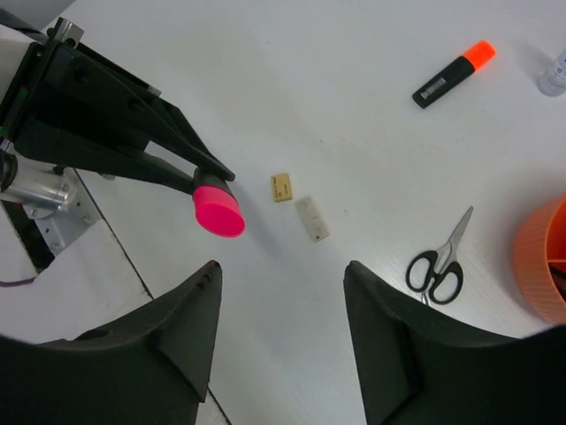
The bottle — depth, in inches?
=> Around 15.1 inches.
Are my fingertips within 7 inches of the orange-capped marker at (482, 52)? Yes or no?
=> No.
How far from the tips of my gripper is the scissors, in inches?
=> Around 11.8 inches.
